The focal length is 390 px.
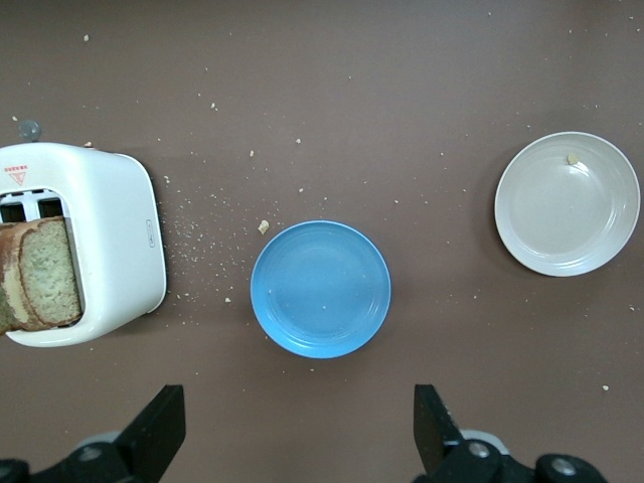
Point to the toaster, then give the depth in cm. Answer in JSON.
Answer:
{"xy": [116, 242], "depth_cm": 44.3}

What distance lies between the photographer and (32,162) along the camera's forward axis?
1.308 ft

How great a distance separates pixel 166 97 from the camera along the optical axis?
1.792 ft

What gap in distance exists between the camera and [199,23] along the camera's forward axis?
53.5 centimetres

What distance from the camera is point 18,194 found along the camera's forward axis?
407mm

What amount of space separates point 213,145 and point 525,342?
21.16 inches

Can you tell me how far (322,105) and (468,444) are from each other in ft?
1.66

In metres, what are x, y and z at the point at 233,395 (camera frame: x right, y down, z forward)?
(-0.140, 0.229, 0.592)

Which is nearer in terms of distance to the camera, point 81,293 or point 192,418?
point 81,293

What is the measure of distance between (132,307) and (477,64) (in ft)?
1.82

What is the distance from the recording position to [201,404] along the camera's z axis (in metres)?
0.59

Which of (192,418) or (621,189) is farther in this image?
(192,418)

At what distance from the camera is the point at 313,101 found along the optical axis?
54.3 centimetres

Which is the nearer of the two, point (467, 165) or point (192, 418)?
point (467, 165)

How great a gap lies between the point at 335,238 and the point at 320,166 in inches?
4.13

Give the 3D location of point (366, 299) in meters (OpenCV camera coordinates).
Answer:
(0.059, 0.077, 0.562)

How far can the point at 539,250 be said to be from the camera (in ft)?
1.79

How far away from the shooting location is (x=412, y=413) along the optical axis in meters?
0.59
